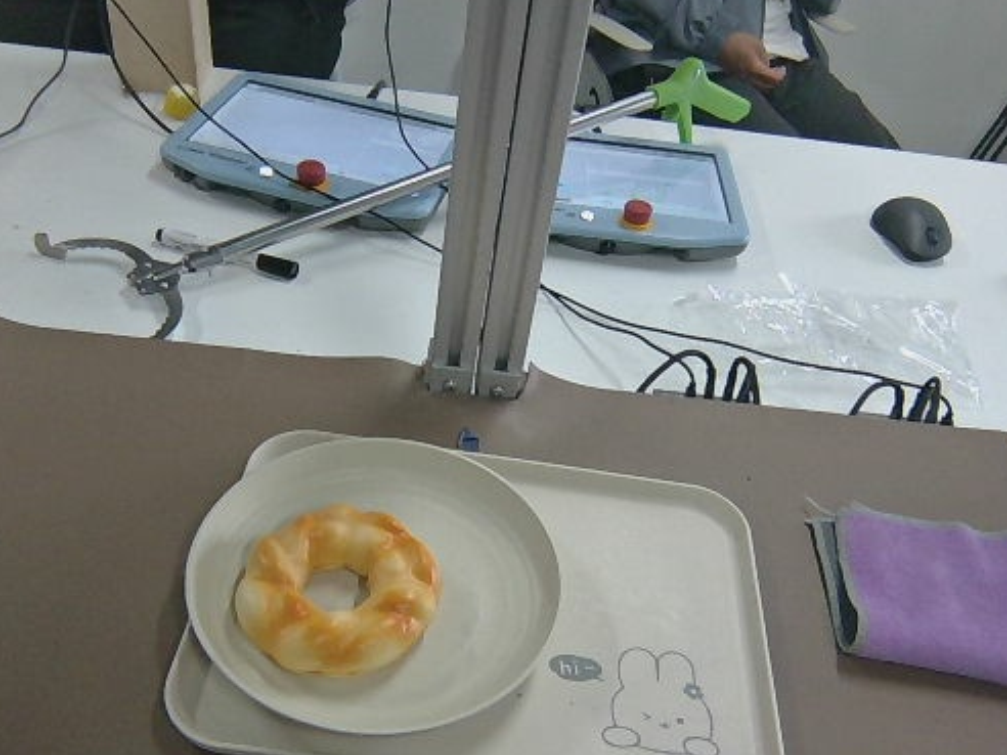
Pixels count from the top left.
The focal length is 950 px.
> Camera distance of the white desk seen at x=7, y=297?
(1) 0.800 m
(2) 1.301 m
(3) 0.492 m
1
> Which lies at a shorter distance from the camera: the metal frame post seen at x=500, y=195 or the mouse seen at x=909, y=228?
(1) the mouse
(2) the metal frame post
2
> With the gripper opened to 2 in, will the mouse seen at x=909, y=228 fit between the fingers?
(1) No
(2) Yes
1
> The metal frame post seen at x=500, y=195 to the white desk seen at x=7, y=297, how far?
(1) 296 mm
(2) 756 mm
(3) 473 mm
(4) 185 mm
3
